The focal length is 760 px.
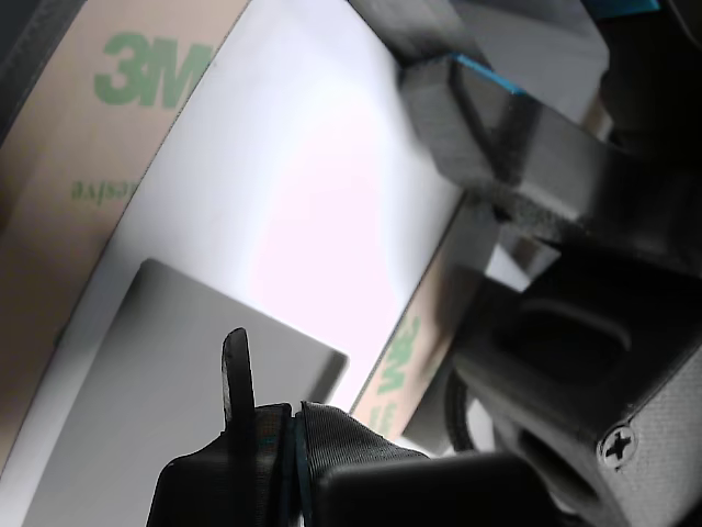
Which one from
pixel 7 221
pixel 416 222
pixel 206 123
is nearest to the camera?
pixel 7 221

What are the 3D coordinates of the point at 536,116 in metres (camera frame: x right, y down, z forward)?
(0.036, -0.034, 0.149)

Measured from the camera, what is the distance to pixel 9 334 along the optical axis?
0.113 meters

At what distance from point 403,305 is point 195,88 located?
0.098 m

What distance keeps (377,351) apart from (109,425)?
0.282 ft

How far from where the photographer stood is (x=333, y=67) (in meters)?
0.153

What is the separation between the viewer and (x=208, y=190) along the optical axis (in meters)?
0.139

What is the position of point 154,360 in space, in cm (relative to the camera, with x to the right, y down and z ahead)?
(-4.1, 1.6, 14.4)

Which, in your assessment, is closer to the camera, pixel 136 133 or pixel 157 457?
pixel 136 133

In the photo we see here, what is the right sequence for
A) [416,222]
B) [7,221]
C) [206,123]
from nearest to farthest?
1. [7,221]
2. [206,123]
3. [416,222]

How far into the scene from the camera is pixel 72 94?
10.7 centimetres

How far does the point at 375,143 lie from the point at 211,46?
2.23 inches

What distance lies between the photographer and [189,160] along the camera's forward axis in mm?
132

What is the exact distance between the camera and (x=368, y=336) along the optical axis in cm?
19.9

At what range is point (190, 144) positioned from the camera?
0.431 ft

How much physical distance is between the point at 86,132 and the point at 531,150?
0.287ft

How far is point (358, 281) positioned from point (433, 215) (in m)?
0.031

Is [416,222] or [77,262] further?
[416,222]

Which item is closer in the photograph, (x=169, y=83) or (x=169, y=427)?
(x=169, y=83)

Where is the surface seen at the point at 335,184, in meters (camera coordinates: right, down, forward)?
(-0.006, -0.021, 0.167)

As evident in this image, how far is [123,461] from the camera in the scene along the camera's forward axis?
0.145m

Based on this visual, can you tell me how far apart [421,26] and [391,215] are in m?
0.052

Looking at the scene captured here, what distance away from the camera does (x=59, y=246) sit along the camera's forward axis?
0.380ft
